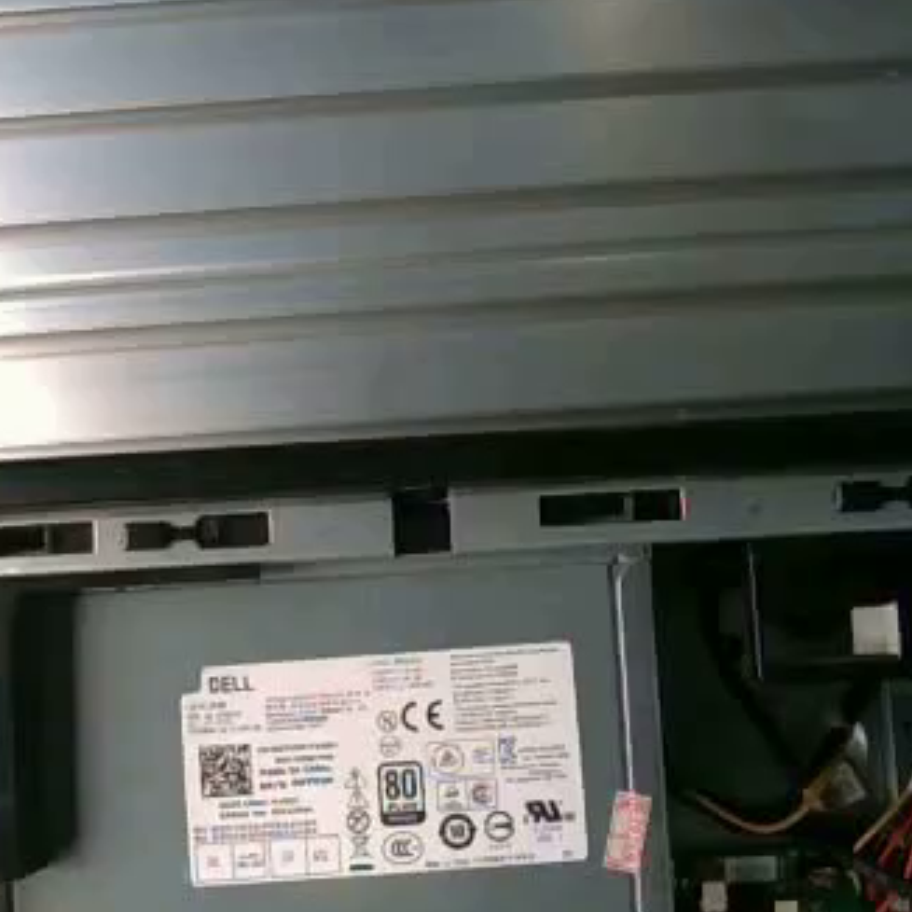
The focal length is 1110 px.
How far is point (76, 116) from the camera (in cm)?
39.0
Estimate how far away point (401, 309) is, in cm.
38.3
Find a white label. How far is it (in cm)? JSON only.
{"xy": [423, 759], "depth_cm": 21.7}
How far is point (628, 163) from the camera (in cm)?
38.5
